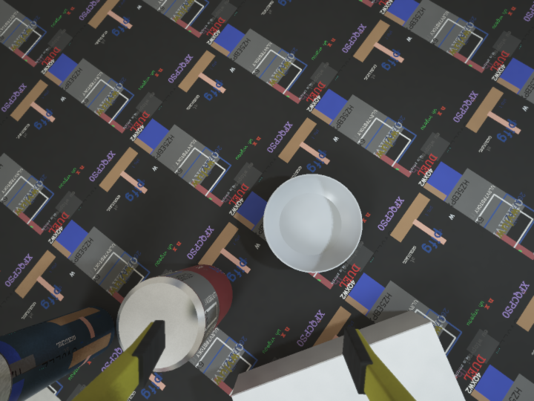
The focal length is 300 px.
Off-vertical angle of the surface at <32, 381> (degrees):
0 degrees
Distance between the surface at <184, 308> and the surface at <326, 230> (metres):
0.178 metres
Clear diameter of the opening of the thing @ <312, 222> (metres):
0.100 metres
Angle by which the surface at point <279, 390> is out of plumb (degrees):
90 degrees
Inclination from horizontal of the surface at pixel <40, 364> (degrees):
90 degrees
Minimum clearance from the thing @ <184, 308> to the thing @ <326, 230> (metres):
0.059 metres
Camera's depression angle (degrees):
82 degrees
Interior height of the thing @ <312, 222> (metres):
0.025 metres
